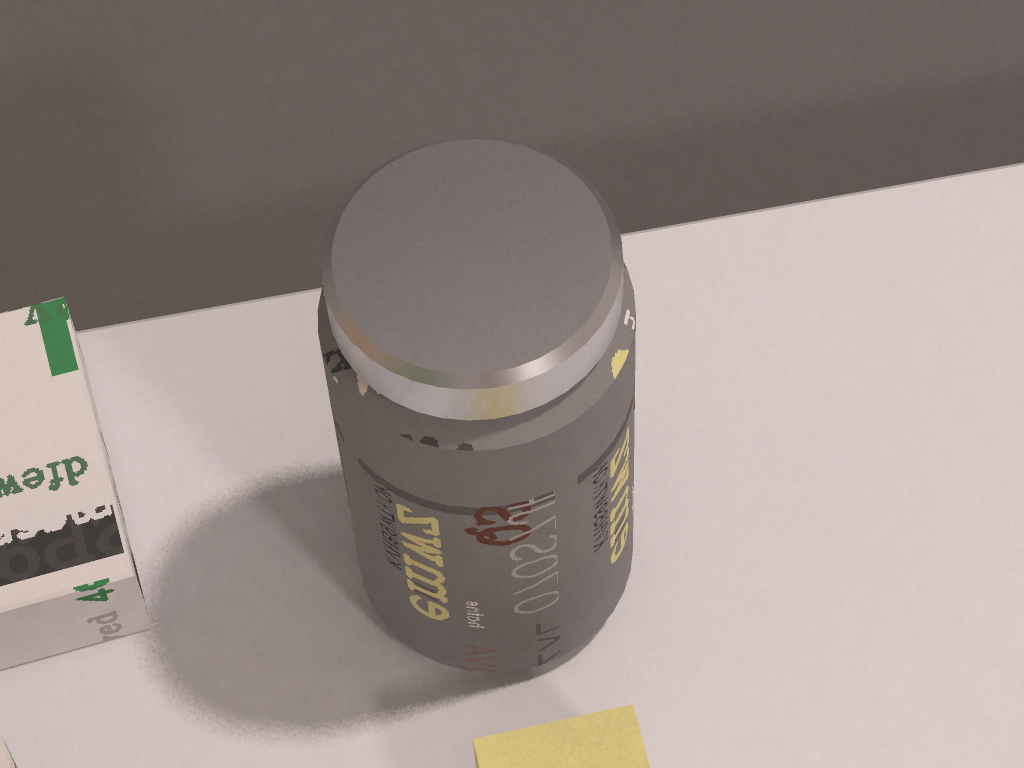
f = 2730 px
The distance between the lens and the jar at 483,399 is 49.1 centimetres.
The image puts the surface at 316,237 at a depth of 80.5 centimetres.
From the viewpoint of this photo, the surface at 580,717 is 55.0 centimetres away.
The surface at 612,710 is at a depth of 55.0 centimetres.
The distance between the lens and the surface at 386,394 is 49.9 centimetres.
The depth of the surface at 638,393 is 62.6 centimetres.
The direct distance between the surface at 585,556 and the surface at 386,394 works out to 7.5 centimetres.
The depth at the surface at 585,556 is 55.4 centimetres.
